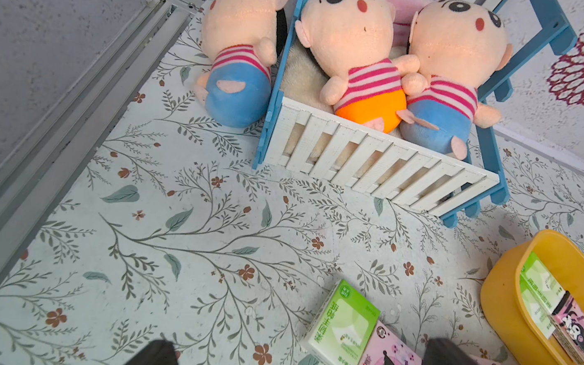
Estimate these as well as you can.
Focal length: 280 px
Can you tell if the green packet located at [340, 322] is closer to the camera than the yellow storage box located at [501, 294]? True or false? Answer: True.
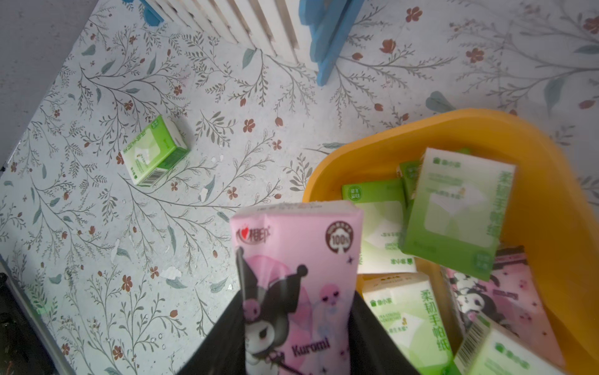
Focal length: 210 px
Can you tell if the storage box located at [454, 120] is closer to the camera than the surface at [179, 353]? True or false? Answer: True.
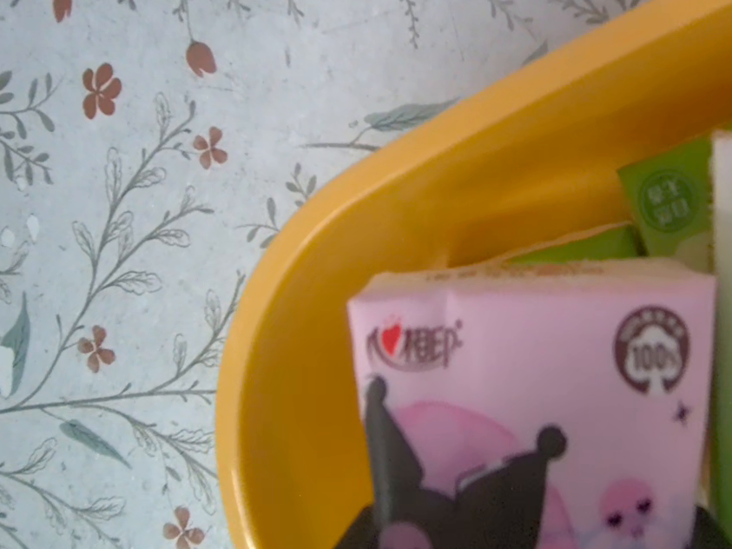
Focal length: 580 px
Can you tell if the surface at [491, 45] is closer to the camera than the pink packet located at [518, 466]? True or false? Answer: False.
